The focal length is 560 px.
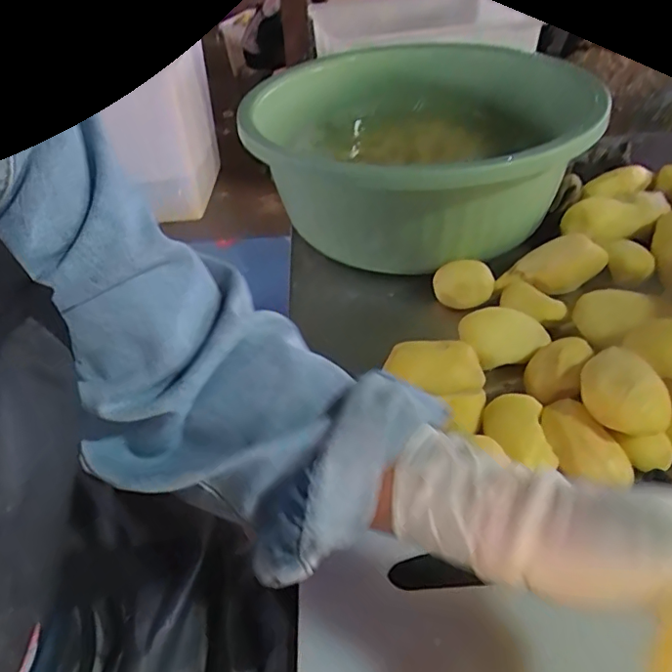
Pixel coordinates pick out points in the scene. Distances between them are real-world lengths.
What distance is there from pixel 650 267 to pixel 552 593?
48.8 cm

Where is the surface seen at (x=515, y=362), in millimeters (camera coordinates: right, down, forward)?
(171, 26, 529)

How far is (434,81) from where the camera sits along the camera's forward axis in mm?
832

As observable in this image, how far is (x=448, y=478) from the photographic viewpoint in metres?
0.274

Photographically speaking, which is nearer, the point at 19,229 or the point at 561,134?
the point at 19,229

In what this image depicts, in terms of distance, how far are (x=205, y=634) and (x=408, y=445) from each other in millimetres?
210

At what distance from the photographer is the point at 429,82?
83.8cm

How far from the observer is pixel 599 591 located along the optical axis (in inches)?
9.27

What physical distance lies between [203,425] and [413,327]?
333 mm

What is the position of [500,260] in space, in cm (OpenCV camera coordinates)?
(18.9, -8.7, 63.8)

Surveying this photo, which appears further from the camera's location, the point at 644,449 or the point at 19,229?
the point at 644,449

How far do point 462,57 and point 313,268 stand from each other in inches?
15.69

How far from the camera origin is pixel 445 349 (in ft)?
1.700

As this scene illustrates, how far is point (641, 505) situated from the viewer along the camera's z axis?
9.27 inches

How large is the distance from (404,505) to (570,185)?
0.544 metres

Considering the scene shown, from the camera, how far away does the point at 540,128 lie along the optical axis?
668 mm

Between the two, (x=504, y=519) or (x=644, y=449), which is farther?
(x=644, y=449)

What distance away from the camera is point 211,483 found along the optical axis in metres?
0.314

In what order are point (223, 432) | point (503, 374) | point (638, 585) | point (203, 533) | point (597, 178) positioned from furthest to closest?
1. point (597, 178)
2. point (503, 374)
3. point (203, 533)
4. point (223, 432)
5. point (638, 585)

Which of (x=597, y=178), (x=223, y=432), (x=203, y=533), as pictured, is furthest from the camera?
(x=597, y=178)

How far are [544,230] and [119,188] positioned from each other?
1.763 ft

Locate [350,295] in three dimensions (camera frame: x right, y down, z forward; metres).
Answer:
(0.017, -0.048, 0.660)

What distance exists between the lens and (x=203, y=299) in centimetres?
31.7
